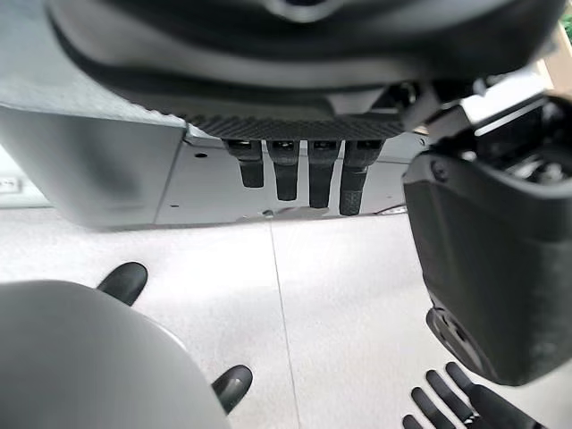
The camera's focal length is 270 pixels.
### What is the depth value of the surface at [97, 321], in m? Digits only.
0.16

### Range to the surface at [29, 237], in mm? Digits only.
493

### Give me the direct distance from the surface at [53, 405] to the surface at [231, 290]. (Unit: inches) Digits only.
19

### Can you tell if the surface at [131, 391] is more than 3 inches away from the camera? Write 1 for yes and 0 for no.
1

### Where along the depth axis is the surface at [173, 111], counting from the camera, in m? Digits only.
0.07

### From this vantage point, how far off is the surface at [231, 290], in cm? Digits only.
63

